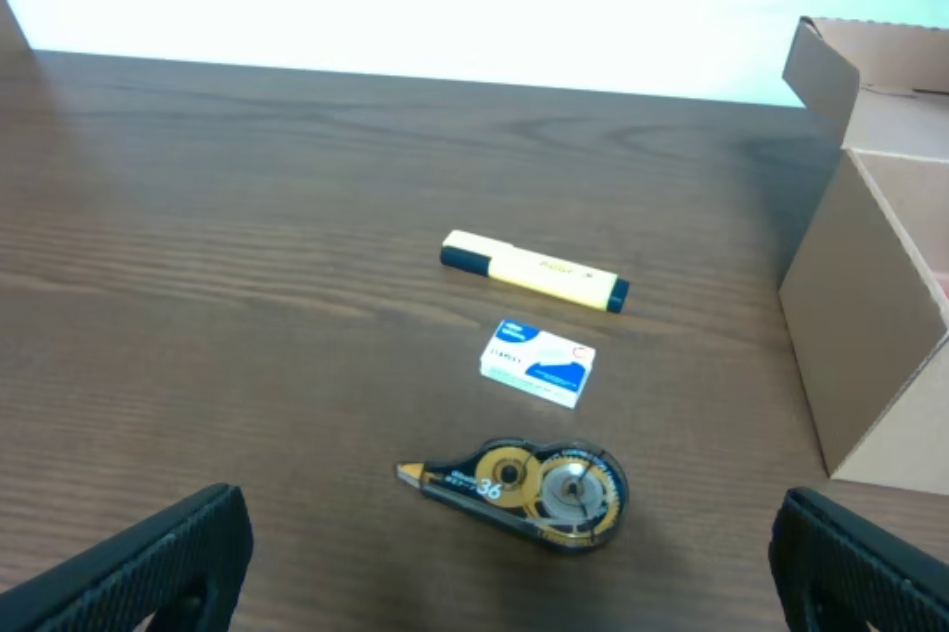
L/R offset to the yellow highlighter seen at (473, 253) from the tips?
Left 0.020 m.

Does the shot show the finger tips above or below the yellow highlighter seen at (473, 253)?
Below.

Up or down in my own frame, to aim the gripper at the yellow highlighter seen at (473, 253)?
Down.

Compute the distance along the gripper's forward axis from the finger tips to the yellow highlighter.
Around 0.261 m.

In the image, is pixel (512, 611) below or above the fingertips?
Below.

